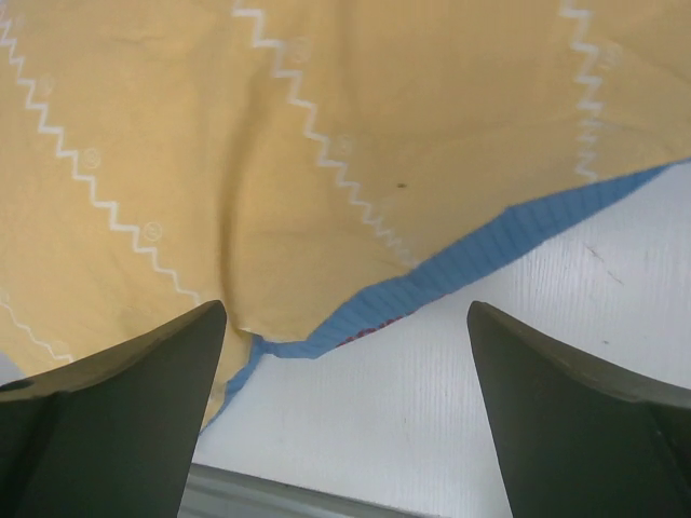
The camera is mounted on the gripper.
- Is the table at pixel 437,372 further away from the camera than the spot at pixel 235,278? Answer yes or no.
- Yes.
